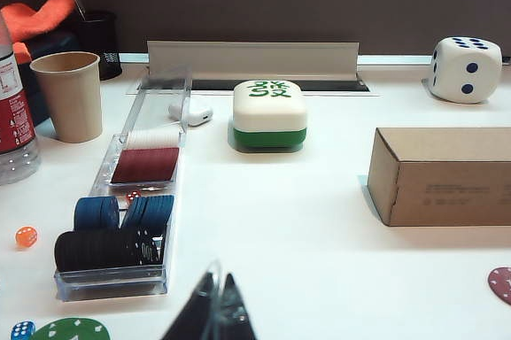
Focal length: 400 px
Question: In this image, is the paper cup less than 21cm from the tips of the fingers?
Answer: no

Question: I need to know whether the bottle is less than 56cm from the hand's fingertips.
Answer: yes

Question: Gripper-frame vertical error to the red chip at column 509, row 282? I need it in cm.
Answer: down 16.8cm

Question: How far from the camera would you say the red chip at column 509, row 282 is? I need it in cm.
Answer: 30.2cm

